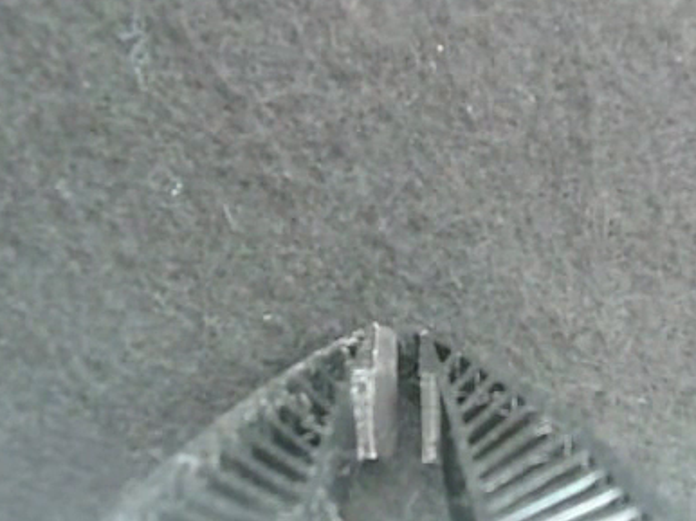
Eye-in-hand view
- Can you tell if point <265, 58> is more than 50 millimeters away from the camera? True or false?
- true
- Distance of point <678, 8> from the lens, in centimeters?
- approximately 13 centimeters
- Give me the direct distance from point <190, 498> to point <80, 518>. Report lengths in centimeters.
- approximately 5 centimeters
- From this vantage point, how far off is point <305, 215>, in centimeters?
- approximately 14 centimeters
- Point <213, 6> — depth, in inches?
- approximately 5 inches
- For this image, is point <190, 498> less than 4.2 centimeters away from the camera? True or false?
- false
